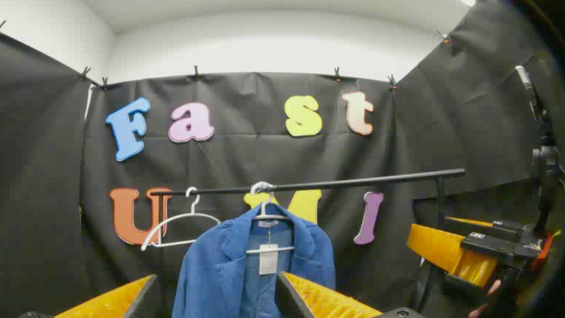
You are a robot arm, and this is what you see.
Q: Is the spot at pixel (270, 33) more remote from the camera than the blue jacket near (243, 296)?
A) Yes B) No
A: A
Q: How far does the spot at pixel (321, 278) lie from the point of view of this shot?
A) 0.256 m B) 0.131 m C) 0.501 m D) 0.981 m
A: C
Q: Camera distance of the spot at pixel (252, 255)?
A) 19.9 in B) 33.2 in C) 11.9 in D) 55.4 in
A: A
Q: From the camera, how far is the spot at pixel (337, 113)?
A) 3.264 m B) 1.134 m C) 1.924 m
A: B
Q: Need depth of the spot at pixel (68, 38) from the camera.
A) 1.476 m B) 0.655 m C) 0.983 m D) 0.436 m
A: C
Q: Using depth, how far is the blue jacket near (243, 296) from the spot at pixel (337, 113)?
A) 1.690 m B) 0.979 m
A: B
